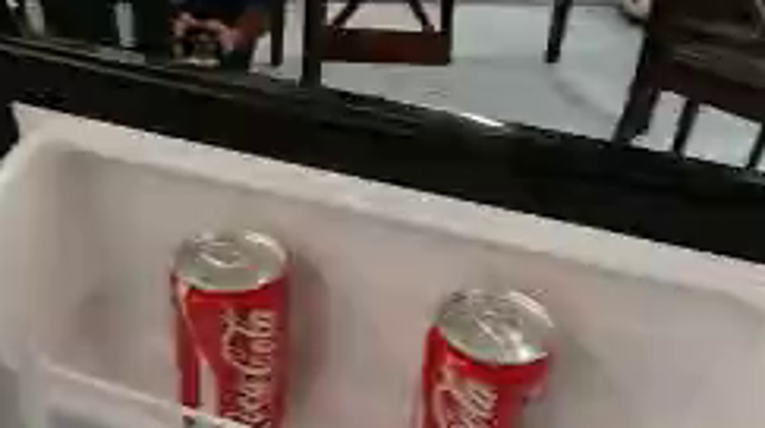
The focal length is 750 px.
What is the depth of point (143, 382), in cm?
44.0
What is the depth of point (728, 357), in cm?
30.9
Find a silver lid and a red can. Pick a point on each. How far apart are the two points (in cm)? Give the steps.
Silver lid: at (492, 325), depth ≈ 32.1 cm
Red can: at (234, 287), depth ≈ 33.9 cm
Difference in the image plane ≈ 11.4 cm
Depth difference = 33.9 - 32.1 = 1.8 cm
Straight-line distance = √(difference in the image plane² + depth difference²) = √(11.4² + 1.8²) = 11.5 cm
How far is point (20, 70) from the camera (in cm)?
37.8
